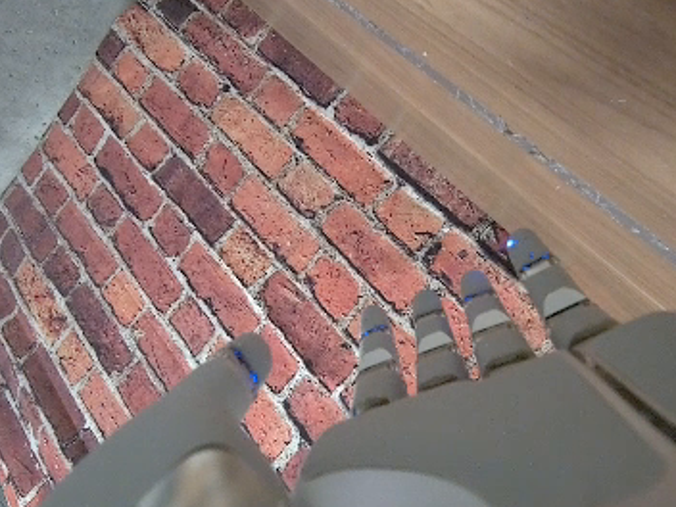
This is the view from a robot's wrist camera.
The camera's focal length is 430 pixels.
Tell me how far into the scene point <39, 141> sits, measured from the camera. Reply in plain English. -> In this image, the depth of point <39, 141> is roughly 0.952 metres.
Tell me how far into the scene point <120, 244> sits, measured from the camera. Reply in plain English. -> In this image, the depth of point <120, 244> is roughly 0.791 metres.
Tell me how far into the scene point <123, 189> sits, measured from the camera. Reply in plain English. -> In this image, the depth of point <123, 189> is roughly 0.814 metres.
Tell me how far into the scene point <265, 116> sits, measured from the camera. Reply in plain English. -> In this image, the depth of point <265, 116> is roughly 0.733 metres.
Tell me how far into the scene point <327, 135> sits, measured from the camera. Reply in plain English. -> In this image, the depth of point <327, 135> is roughly 0.682 metres.
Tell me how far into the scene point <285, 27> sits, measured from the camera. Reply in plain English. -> In this image, the depth of point <285, 27> is roughly 0.664 metres.
